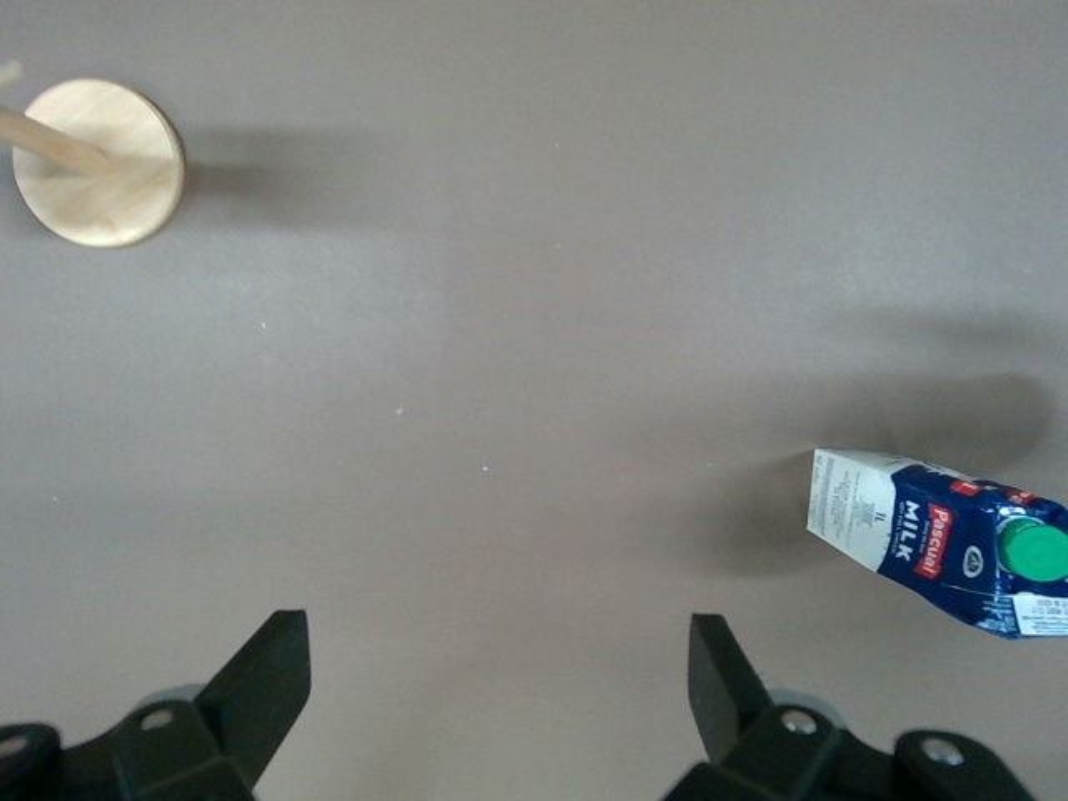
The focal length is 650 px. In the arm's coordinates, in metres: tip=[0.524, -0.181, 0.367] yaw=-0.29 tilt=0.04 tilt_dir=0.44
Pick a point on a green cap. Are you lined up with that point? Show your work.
Green cap: at (1032, 546)
Spot straight below the gripper: (515, 454)
Offset right in the picture ≈ 0.281 m
Offset up in the picture ≈ -0.029 m
Picture right, in the arm's axes = (cos(yaw), sin(yaw)) = (cos(-0.29), sin(-0.29)) = (0.958, -0.286)
Picture up, in the arm's axes = (-sin(yaw), cos(yaw)) = (0.286, 0.958)
Move = offset right × picture right + offset up × picture up = 0.281 × (0.958, -0.286) + (-0.029) × (0.286, 0.958) = (0.261, -0.108) m
Target = tip + move = (0.524, -0.181) + (0.261, -0.108) = (0.785, -0.289) m
Distance to move = √(0.261² + (-0.108)²) = 0.282 m
Lined up (within 0.02 m)? 0.282 ≥ 0.02, so no
